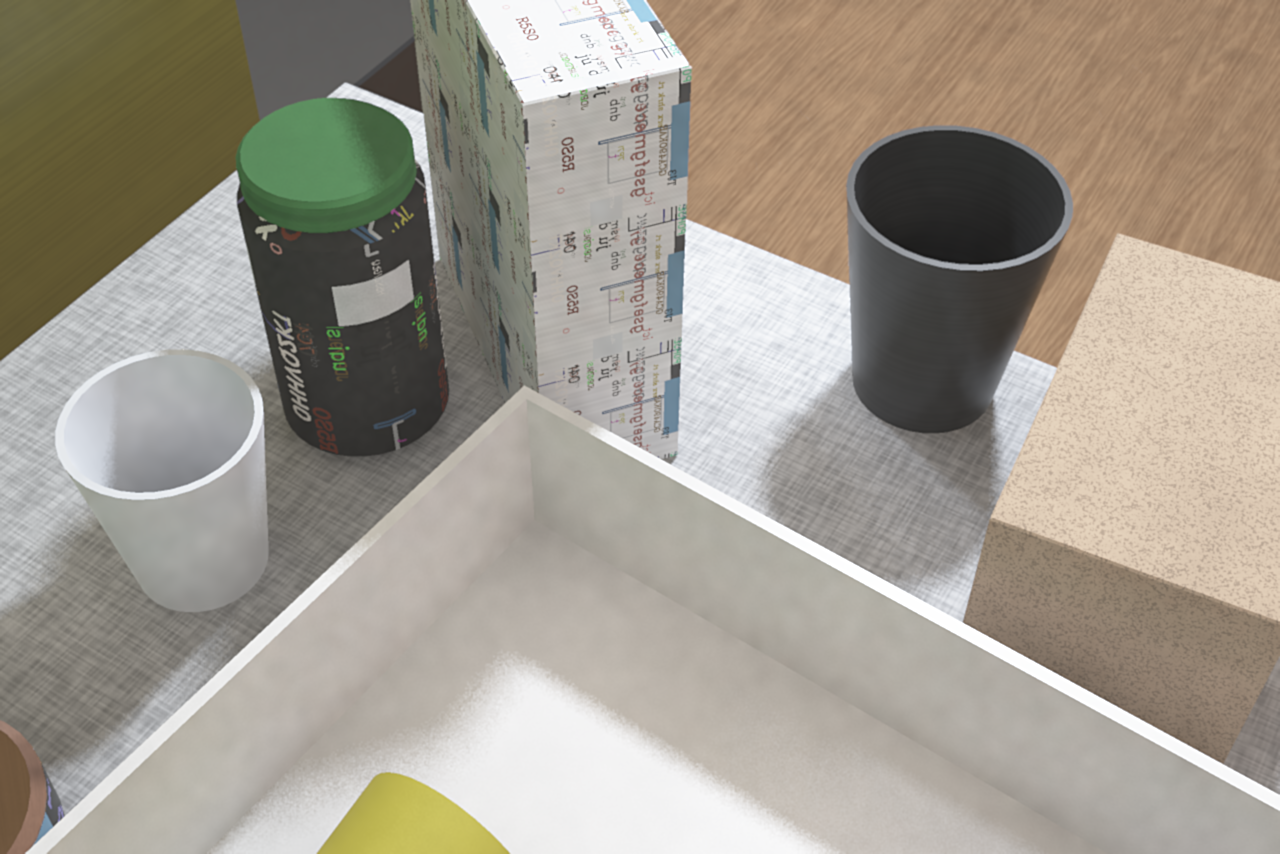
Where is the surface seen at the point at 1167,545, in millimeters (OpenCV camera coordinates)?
(176, 39, 543)

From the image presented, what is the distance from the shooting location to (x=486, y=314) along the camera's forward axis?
2.280 feet

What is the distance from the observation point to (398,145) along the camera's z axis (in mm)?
608

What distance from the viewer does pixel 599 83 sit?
0.539m

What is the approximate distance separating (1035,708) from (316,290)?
0.984 feet

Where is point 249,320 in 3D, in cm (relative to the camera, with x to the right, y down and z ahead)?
(-17.9, -4.9, 74.5)

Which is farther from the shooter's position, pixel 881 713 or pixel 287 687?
pixel 881 713

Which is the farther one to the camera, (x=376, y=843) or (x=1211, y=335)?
(x=1211, y=335)

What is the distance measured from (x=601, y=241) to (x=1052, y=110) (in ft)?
6.336

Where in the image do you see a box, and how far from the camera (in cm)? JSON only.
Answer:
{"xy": [564, 198], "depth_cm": 56.6}

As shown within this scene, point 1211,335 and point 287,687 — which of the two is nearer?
point 287,687

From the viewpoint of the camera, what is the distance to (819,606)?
0.578 metres

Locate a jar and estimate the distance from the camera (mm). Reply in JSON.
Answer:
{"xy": [344, 274], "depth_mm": 607}

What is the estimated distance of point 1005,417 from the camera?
27.87 inches

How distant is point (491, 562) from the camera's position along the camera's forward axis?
0.648 metres

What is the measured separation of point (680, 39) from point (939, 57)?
1.289 feet

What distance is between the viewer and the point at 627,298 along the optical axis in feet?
2.010

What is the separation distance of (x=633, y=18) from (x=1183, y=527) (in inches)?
10.05

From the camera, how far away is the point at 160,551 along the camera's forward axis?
597mm
